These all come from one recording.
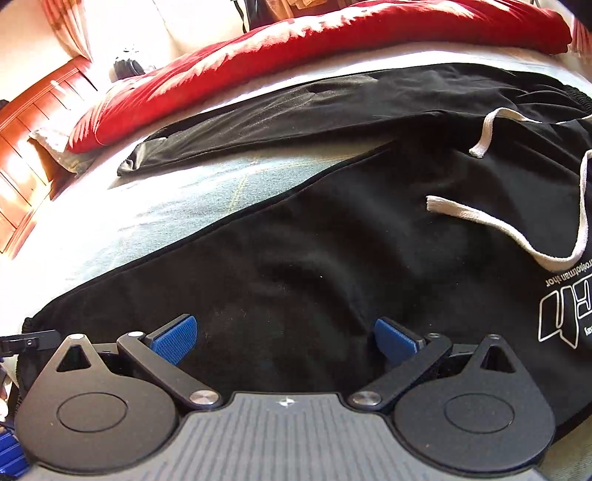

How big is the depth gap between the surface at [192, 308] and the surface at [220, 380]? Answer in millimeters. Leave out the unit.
43

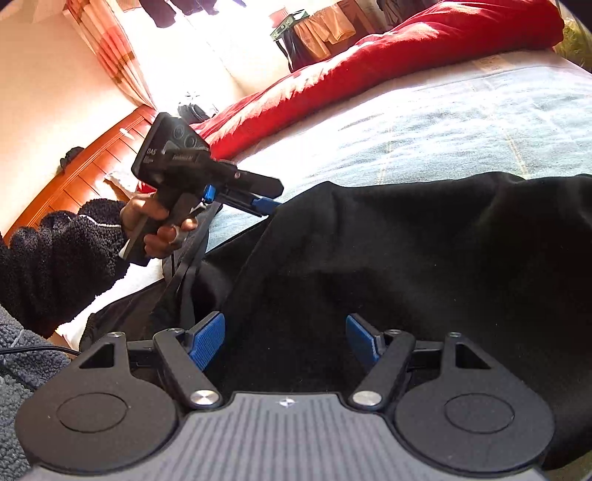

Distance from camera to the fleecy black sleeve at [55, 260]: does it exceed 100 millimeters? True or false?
True

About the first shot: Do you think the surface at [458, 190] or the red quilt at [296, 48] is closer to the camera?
surface at [458, 190]

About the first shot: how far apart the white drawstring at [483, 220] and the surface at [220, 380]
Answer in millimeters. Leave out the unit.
196

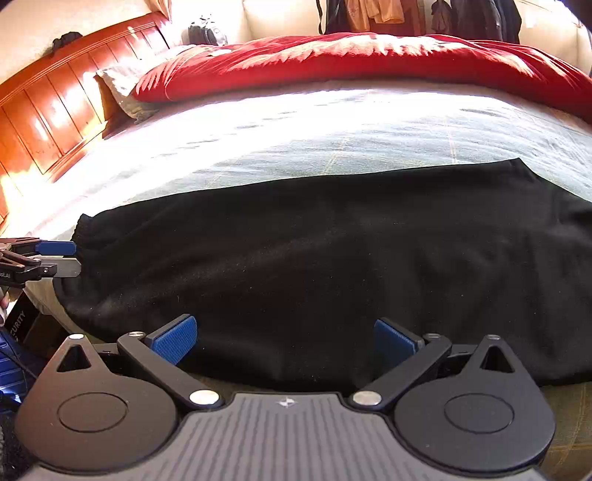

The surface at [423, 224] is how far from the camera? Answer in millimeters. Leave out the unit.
234

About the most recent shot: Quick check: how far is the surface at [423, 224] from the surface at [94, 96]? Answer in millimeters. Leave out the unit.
1373

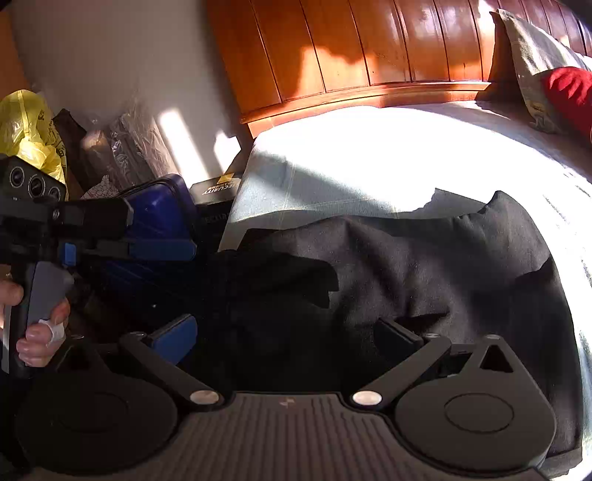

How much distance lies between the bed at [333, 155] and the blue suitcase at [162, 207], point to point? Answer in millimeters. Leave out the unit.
408

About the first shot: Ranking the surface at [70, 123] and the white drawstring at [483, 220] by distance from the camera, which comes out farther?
surface at [70, 123]

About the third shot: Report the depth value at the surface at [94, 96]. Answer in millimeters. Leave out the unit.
864

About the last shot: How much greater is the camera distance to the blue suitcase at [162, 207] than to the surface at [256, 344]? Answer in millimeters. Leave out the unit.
412

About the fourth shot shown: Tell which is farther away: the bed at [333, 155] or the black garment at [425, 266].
bed

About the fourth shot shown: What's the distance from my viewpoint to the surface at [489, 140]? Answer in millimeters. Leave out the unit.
392

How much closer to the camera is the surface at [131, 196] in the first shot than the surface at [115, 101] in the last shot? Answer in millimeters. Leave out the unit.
388

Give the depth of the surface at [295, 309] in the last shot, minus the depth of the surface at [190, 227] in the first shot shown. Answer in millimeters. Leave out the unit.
-66

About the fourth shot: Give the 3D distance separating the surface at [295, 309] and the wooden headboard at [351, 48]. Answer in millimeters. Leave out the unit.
690

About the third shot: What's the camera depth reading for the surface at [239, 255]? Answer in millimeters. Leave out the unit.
261

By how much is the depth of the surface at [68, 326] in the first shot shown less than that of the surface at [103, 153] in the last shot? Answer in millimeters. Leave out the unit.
562

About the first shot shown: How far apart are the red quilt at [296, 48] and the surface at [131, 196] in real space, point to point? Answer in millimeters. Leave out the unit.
488

